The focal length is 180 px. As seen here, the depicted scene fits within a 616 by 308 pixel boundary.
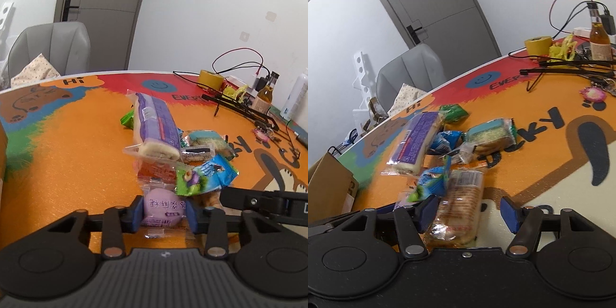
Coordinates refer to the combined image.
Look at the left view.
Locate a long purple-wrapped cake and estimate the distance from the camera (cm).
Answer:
[155,126], 17.4 cm

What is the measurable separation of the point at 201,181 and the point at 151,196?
46 mm

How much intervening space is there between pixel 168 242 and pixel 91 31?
77.22 inches

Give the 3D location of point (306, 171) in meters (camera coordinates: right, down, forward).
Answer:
(0.354, 0.037, 0.295)

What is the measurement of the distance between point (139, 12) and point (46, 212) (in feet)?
6.77

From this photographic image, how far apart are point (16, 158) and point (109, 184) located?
0.14 m

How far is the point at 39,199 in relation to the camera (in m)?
0.15

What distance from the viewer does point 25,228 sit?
0.12m

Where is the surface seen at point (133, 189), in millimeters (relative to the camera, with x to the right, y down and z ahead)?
(-22, 38, 185)

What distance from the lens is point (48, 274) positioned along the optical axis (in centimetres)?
4.1

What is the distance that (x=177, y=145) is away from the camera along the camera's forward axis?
0.17 metres

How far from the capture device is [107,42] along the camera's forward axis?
1586 mm

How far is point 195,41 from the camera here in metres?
0.99

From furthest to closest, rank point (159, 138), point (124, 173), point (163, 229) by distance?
point (124, 173) → point (159, 138) → point (163, 229)

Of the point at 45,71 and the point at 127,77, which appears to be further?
the point at 45,71

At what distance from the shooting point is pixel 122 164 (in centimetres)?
21.0

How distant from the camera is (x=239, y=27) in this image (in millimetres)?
690

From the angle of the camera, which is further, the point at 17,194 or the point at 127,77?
the point at 127,77
